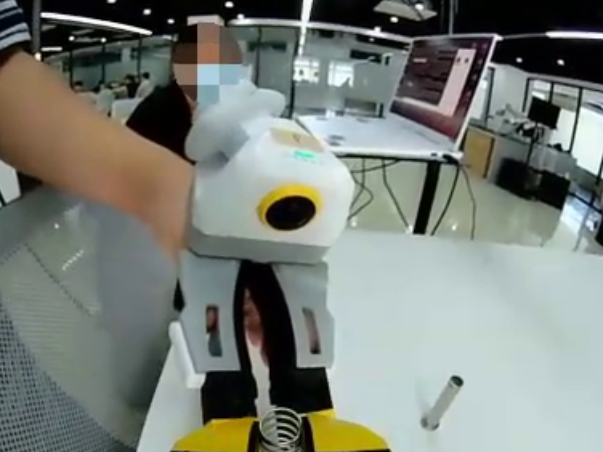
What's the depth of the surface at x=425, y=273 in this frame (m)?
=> Along the camera's viewing axis, the surface at x=425, y=273 is 0.47 metres out.
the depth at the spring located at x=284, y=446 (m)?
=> The camera depth at the spring located at x=284, y=446 is 0.10 metres.
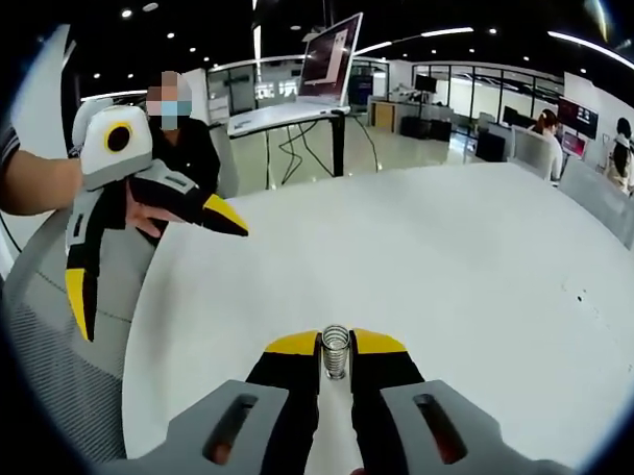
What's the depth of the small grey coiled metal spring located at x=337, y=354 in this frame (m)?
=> Along the camera's viewing axis, the small grey coiled metal spring located at x=337, y=354 is 0.11 metres out.
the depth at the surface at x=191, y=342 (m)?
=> The camera depth at the surface at x=191, y=342 is 0.18 metres.
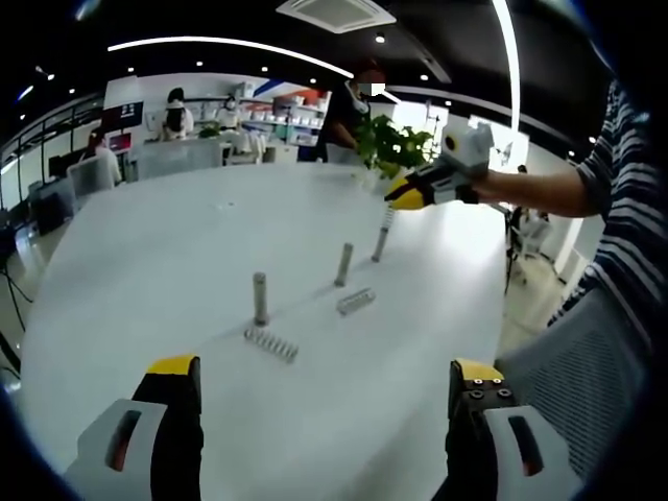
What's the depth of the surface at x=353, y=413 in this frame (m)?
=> Along the camera's viewing axis, the surface at x=353, y=413 is 0.14 metres out.
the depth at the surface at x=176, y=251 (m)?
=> The camera depth at the surface at x=176, y=251 is 0.29 metres.
